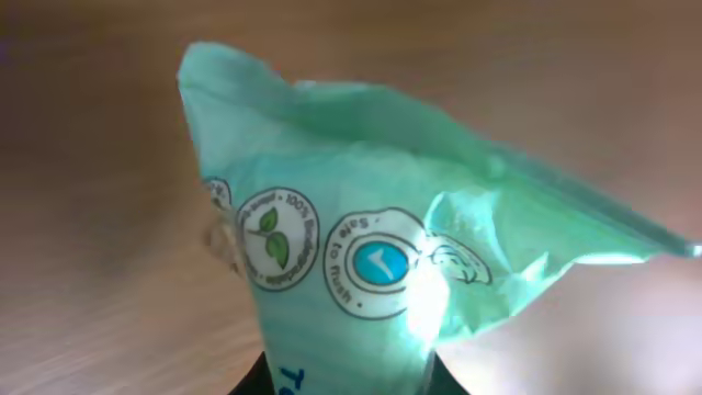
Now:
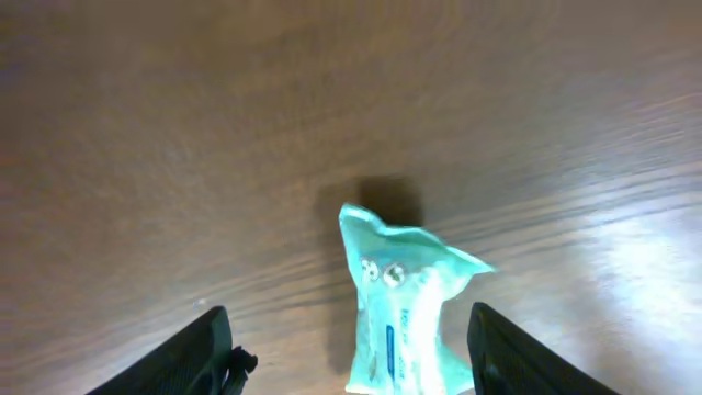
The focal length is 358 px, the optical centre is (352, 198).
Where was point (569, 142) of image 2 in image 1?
[667, 141]
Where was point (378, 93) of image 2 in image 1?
[535, 65]
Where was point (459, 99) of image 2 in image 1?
[600, 84]
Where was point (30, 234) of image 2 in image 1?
out of view
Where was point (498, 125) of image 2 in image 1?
[623, 118]
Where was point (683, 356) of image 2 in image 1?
[683, 334]
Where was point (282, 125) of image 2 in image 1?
[428, 88]
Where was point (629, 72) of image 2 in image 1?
out of view
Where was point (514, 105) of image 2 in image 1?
[640, 98]
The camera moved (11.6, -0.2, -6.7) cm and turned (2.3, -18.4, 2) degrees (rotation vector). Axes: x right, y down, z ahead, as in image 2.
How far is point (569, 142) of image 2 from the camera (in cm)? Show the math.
Same point in image 1: (667, 141)
Lens distortion: small
Without the rotation = (667, 141) rotated by (-2.3, 18.4, -2) degrees = (957, 113)
Disparity in x = 957 - 569 = 388 px
Pixels from centre = 957 - 352 = 605 px
Depth = (focal length · move right - pixels from centre · move ahead) / disparity = (358 · 11.6 - 605 · (-6.7)) / 388 = (4152.8 - (-4053.5)) / 388 = 8206.3 / 388 = 21.2 cm
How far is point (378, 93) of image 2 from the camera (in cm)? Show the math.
Same point in image 1: (535, 65)
Lens distortion: small
Without the rotation = (535, 65) rotated by (-2.3, 18.4, -2) degrees = (704, 39)
Disparity in x = 704 - 378 = 326 px
Pixels from centre = 704 - 352 = 352 px
Depth = (focal length · move right - pixels from centre · move ahead) / disparity = (358 · 11.6 - 352 · (-6.7)) / 326 = (4152.8 - (-2358.4)) / 326 = 6511.2 / 326 = 20.0 cm
